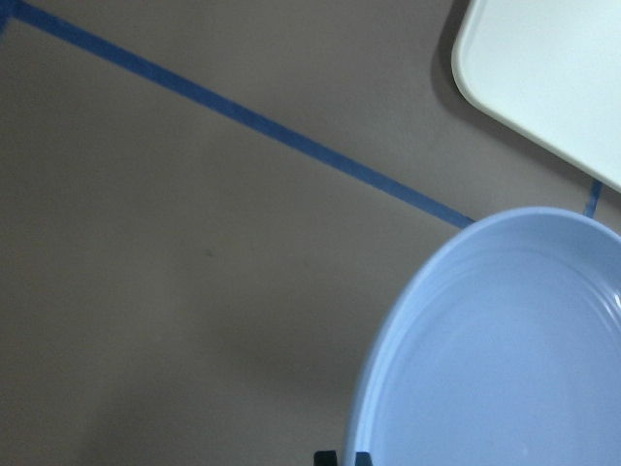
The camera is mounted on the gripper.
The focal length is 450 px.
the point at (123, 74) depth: 244mm
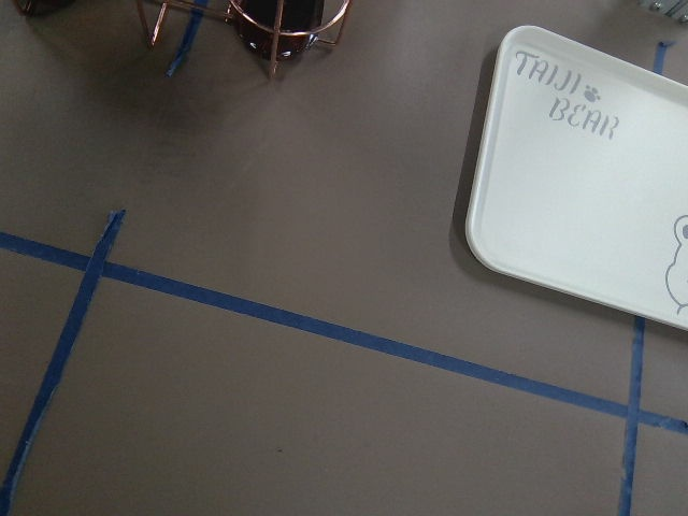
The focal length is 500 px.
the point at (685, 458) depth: 379mm
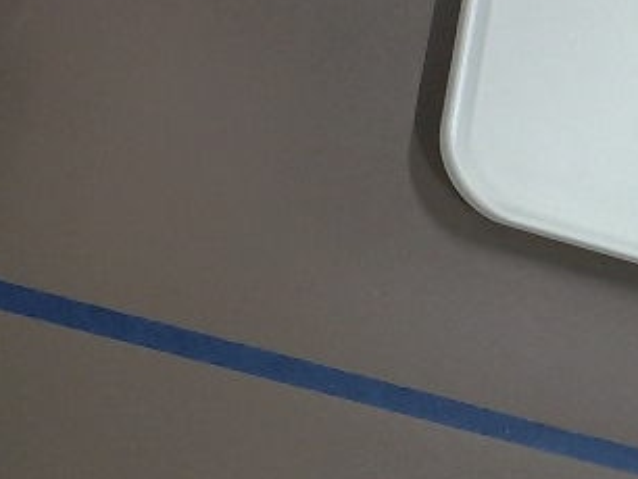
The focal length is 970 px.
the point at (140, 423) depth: 336mm
